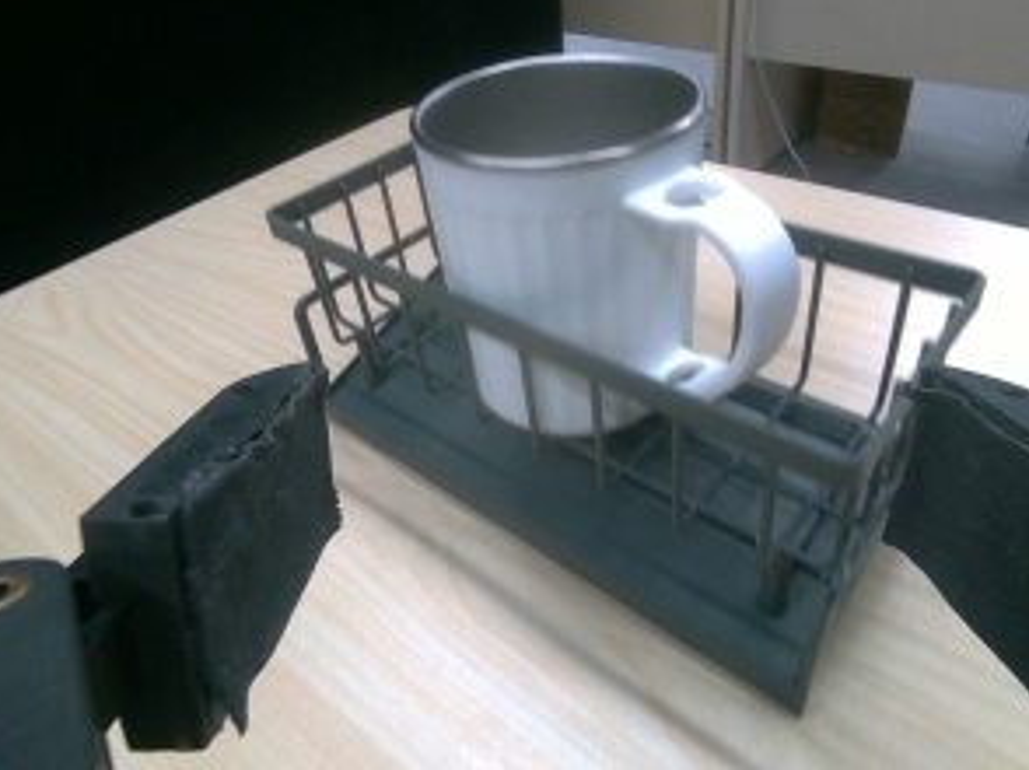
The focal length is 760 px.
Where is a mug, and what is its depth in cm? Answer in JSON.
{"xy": [575, 197], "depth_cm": 19.6}
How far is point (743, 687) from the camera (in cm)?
23.4
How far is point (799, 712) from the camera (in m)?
0.222
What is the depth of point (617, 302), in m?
0.217
